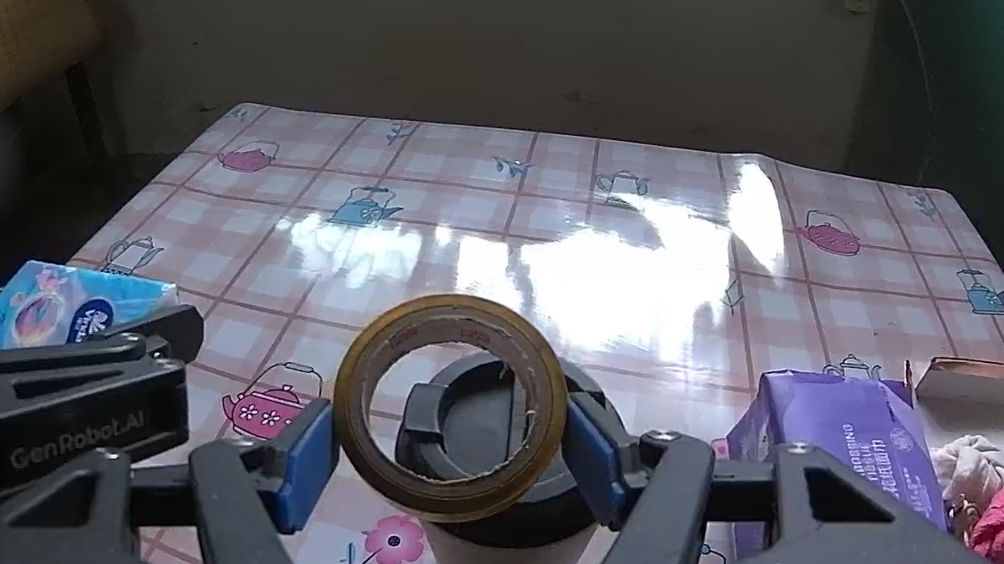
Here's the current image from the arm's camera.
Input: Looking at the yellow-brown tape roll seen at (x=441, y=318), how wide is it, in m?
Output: Approximately 0.050 metres.
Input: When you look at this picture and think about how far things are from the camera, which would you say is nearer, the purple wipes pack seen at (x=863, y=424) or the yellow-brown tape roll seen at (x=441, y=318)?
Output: The yellow-brown tape roll.
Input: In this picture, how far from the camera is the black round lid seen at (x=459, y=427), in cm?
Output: Approximately 21.6 centimetres.
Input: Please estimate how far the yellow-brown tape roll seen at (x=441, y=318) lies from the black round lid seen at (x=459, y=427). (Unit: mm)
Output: Approximately 87 millimetres.
